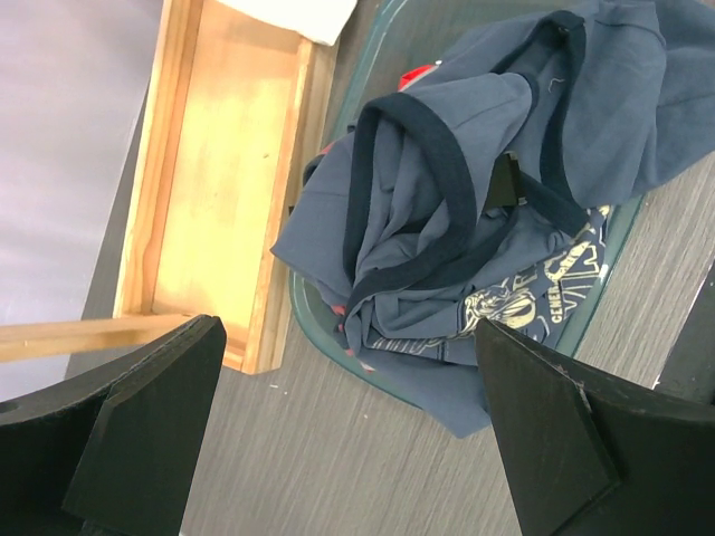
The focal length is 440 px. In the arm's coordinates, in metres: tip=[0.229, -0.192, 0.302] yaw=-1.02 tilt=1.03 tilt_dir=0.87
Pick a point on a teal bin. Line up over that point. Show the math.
Teal bin: pixel (410, 34)
Spot straight below the gripper: (455, 315)
Error right in the picture ≈ -0.057 m
Error up in the picture ≈ 0.252 m
Picture right, in the arm's axes = (cos(yaw), sin(yaw)) = (cos(-1.02), sin(-1.02)) = (0.523, -0.852)
Picture up, in the arm's axes = (-sin(yaw), cos(yaw)) = (0.852, 0.523)
Move = error right × picture right + error up × picture up = -0.057 × (0.523, -0.852) + 0.252 × (0.852, 0.523) = (0.185, 0.180) m
Goal = tip + move = (0.229, -0.192) + (0.185, 0.180) = (0.414, -0.012) m
Length of the move = √(0.185² + 0.180²) = 0.258 m
Already lined up (within 0.02 m)? 0.258 ≥ 0.02, so no
